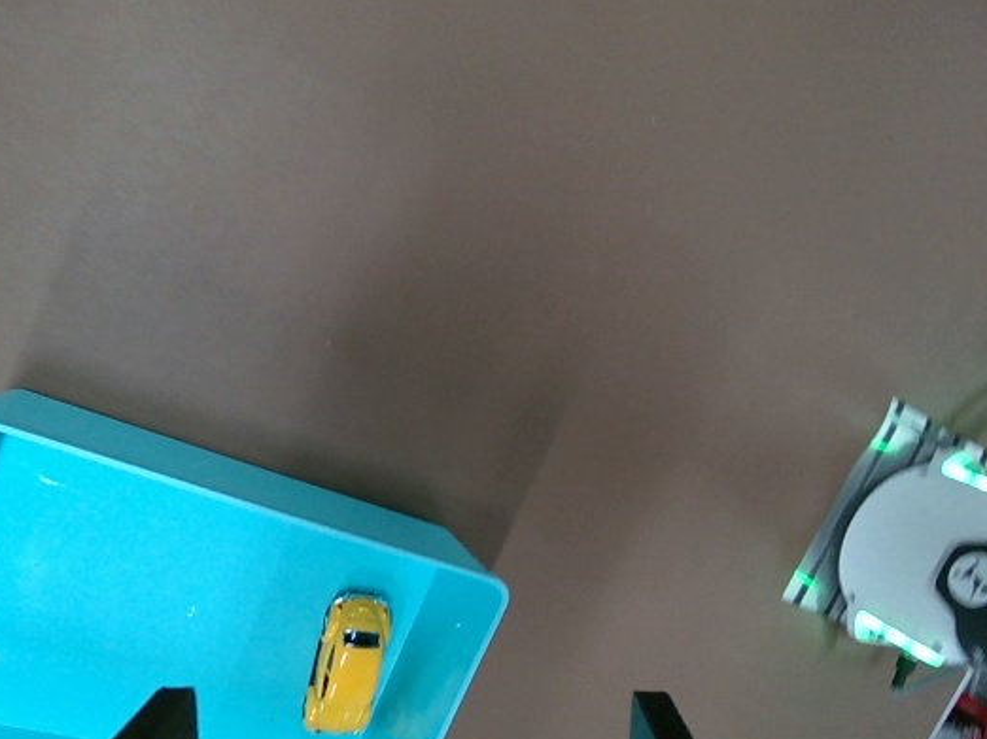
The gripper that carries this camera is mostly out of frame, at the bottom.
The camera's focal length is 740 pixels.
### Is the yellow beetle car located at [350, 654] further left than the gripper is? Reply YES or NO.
YES

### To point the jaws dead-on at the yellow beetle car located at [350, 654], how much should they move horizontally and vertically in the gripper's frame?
It's 0.067 m left and 0.122 m down.

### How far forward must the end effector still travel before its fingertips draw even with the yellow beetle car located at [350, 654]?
Around 0.326 m forward.

